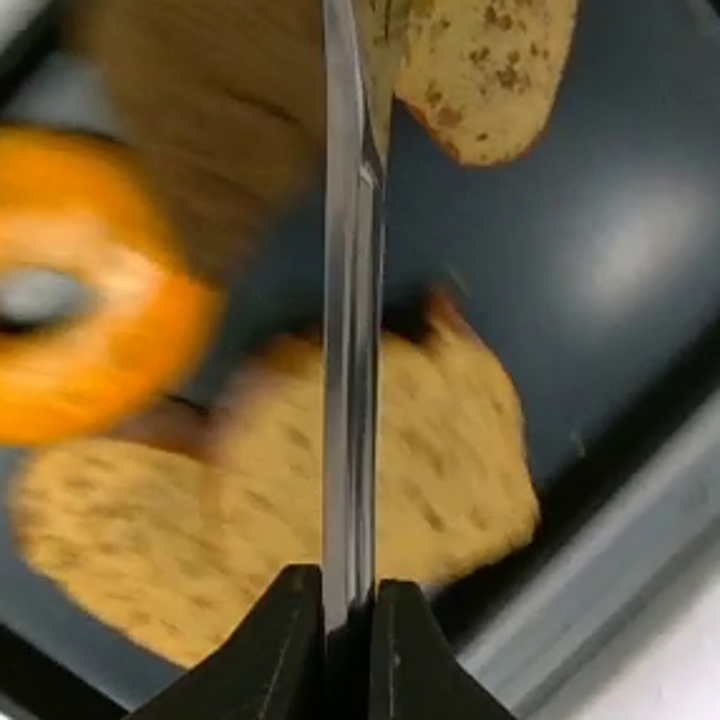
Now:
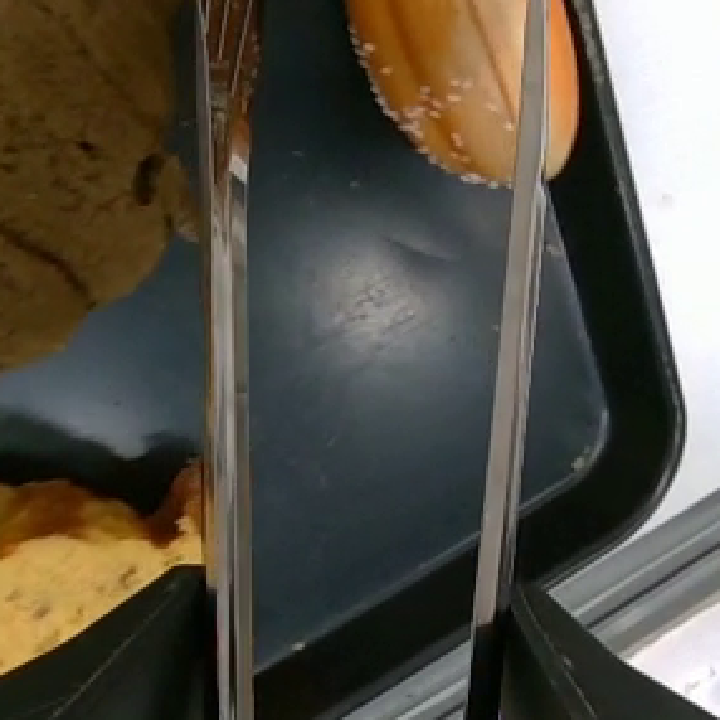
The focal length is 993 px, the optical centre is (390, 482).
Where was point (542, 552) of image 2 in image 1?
out of view
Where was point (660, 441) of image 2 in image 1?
out of view
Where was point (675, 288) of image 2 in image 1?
out of view
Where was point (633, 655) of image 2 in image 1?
out of view
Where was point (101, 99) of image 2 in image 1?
out of view
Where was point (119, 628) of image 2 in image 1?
on the gripper
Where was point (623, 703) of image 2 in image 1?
on the gripper
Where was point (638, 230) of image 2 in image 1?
out of view
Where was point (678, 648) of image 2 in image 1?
out of view
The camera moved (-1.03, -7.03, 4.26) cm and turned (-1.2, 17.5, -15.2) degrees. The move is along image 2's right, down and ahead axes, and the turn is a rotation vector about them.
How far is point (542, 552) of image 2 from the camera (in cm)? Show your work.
Same point in image 1: out of view, so can't triangulate
Depth ≈ 33.4 cm
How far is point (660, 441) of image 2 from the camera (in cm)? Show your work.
Same point in image 1: out of view, so can't triangulate
Depth ≈ 32.7 cm
